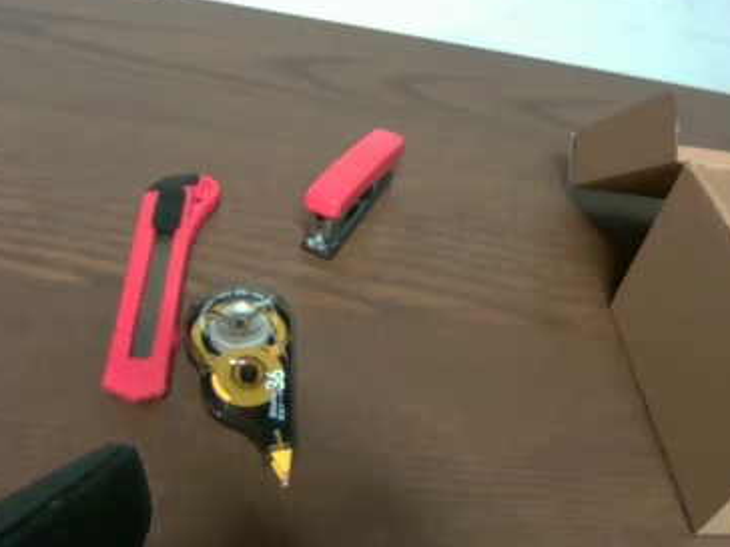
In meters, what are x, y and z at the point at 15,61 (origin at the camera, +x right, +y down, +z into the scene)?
(-0.230, -0.142, 0.456)

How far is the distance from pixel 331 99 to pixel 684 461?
339 mm

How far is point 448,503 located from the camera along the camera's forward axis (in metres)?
0.259

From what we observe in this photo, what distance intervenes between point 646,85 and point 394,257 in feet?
1.284

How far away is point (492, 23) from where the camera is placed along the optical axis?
0.581m

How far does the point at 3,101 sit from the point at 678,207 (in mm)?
395

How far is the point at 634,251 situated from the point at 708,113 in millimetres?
268

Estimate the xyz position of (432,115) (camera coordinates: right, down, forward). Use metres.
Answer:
(0.052, -0.120, 0.486)

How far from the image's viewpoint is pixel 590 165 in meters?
0.385

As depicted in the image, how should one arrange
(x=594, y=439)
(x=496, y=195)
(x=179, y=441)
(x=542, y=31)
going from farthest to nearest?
(x=542, y=31)
(x=496, y=195)
(x=594, y=439)
(x=179, y=441)

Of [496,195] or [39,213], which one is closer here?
[39,213]

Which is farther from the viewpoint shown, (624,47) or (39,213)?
(624,47)

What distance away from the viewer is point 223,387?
0.274 metres

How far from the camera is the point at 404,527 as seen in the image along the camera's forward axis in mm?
250

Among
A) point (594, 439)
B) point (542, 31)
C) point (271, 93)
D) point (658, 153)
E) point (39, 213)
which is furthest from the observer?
point (542, 31)

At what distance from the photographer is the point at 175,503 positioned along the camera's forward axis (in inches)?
9.75

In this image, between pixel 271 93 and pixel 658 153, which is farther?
pixel 271 93

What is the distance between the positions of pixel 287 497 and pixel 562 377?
14.4 centimetres

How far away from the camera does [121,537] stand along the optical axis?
3.73 inches

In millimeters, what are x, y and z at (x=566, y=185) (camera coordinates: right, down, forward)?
(142, -62, 444)

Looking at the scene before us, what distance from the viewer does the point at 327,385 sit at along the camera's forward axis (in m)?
0.294

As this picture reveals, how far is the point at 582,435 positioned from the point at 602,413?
0.063ft

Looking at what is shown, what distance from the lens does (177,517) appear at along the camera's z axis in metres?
0.244
